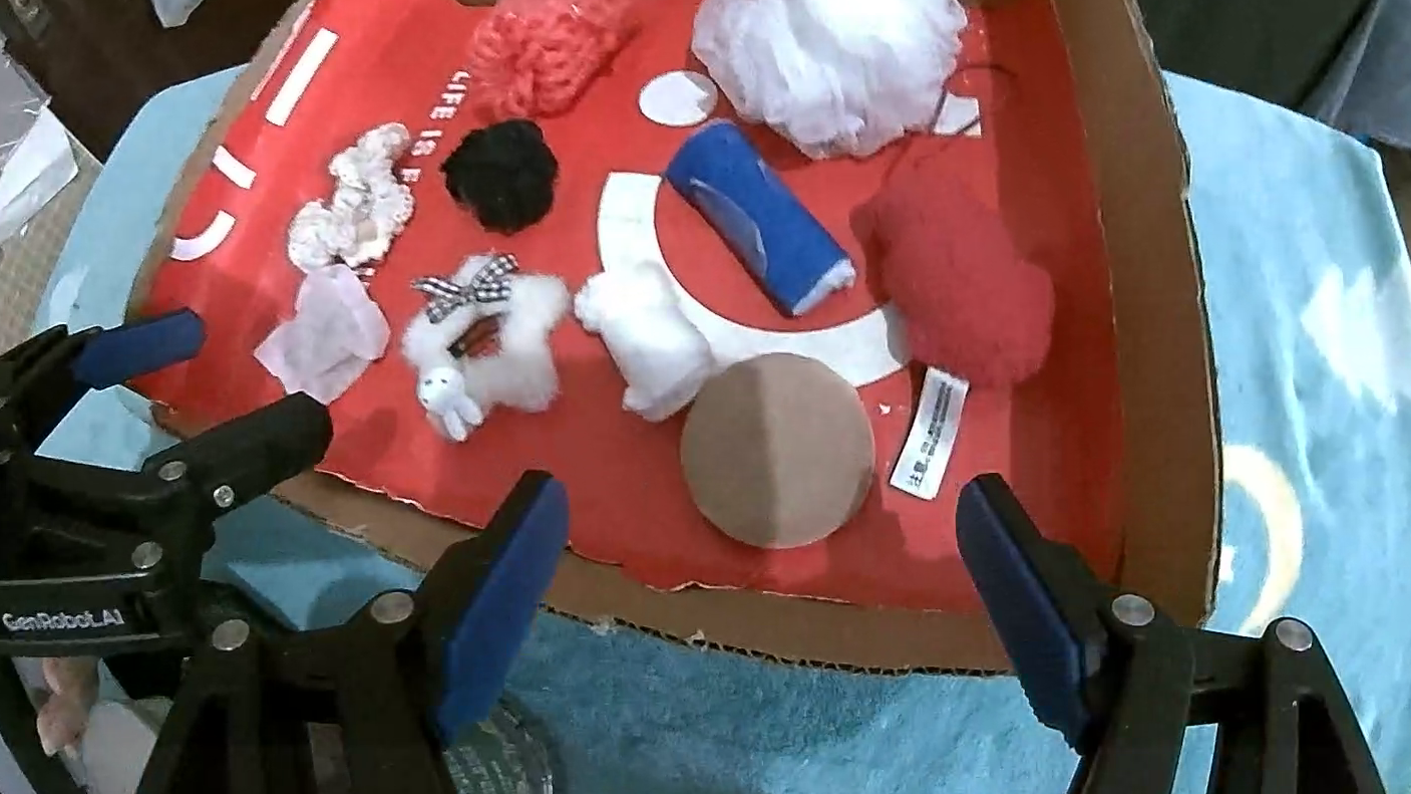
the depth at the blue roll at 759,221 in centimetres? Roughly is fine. 19
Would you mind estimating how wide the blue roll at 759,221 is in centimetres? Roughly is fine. 3
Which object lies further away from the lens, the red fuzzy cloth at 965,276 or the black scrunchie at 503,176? black scrunchie
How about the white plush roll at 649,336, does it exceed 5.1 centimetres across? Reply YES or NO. NO.
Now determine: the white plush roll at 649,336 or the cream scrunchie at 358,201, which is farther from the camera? cream scrunchie
